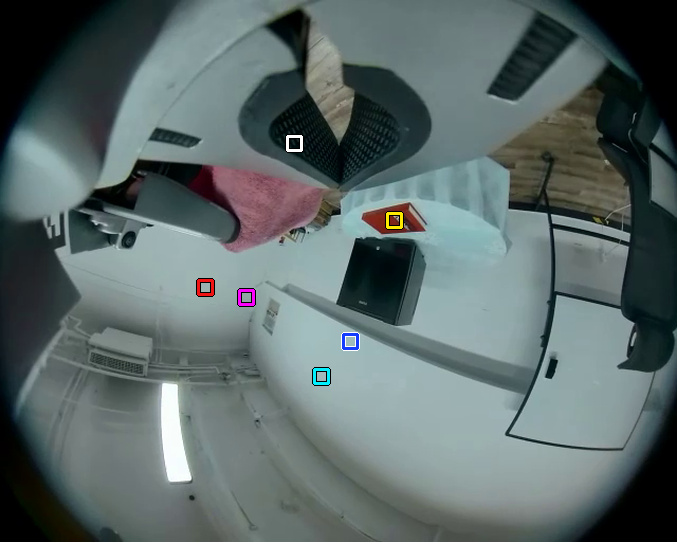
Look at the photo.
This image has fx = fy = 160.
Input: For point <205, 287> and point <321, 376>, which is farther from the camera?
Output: Point <205, 287>.
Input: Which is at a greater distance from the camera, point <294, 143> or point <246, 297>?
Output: Point <246, 297>.
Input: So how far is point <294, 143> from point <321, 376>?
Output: ~190 centimetres.
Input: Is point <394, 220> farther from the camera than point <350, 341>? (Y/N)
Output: N.
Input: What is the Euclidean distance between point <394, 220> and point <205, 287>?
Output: ~303 centimetres.
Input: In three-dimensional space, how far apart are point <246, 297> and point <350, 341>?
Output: ~234 centimetres.
